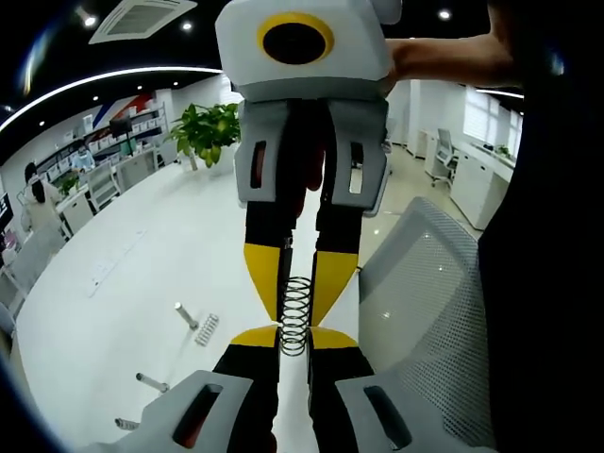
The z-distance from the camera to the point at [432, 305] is 19.7 cm.
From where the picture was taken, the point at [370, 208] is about 9.3 cm away.
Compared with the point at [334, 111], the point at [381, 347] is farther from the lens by 14.5 cm.
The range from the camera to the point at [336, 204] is 9.6 cm.
